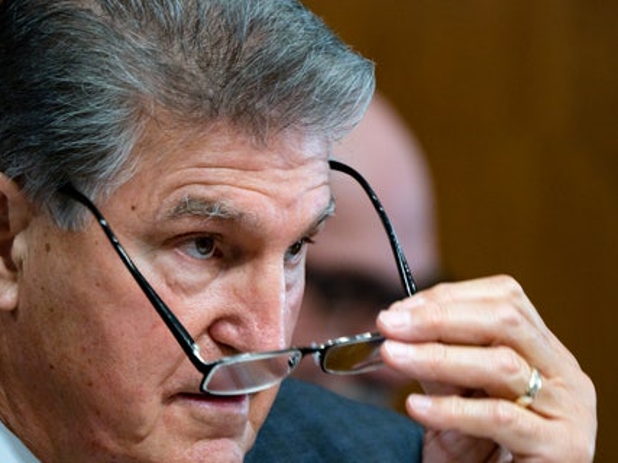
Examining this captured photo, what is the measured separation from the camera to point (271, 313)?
408 cm

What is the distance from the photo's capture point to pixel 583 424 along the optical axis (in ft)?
14.1

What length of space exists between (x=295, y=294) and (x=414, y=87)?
377cm

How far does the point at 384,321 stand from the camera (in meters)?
3.85

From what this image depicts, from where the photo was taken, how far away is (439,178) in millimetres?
8172

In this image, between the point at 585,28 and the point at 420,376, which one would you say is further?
the point at 585,28

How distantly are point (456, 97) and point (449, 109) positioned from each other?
0.04 m

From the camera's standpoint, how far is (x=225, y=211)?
402cm

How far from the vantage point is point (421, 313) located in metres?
3.89

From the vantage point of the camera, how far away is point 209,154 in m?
4.06

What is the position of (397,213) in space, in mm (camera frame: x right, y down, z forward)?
(225, -46, 7412)

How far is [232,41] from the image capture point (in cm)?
410

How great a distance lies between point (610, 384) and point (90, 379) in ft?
15.0

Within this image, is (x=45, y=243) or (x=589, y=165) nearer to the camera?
(x=45, y=243)

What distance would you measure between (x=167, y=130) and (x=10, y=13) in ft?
1.34

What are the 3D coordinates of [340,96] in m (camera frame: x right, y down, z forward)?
(0.05, -0.20, 4.28)

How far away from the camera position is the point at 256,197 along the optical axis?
406 centimetres

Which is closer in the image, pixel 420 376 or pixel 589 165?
pixel 420 376

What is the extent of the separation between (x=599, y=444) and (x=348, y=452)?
3351 millimetres

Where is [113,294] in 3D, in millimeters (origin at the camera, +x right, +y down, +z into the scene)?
(-271, 87, 4023)

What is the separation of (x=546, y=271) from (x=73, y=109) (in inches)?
175
